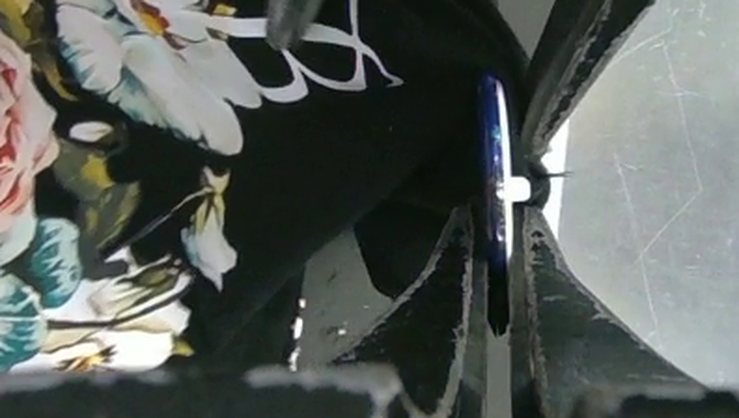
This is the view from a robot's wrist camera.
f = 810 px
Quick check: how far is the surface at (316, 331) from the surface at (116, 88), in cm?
approx. 10.7 centimetres

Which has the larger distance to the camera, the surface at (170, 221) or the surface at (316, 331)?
the surface at (316, 331)

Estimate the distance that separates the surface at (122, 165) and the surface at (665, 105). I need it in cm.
approx. 27.6 centimetres

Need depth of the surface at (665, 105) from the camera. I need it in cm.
approx. 39.9 centimetres

